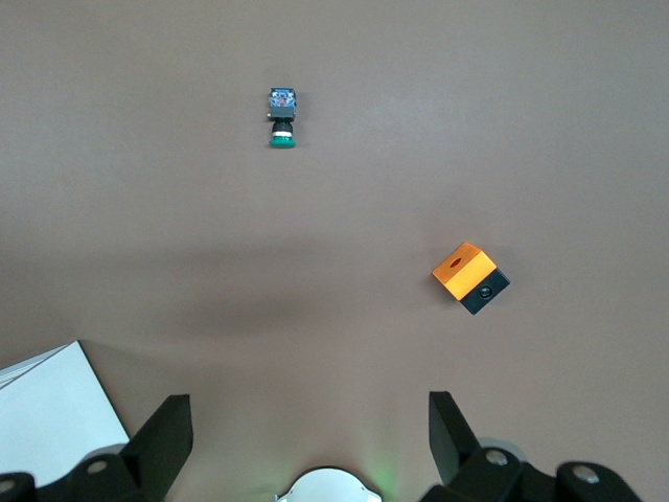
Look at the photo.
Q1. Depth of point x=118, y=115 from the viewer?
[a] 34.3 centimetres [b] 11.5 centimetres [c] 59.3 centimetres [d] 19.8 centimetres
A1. c

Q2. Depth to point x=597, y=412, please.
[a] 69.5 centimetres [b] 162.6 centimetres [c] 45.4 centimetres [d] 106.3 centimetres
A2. a

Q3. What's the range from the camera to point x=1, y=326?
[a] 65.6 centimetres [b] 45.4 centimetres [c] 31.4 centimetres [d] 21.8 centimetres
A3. a

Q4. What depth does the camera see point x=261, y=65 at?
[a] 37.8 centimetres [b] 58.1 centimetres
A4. b

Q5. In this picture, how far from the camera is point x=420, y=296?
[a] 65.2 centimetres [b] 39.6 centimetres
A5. a

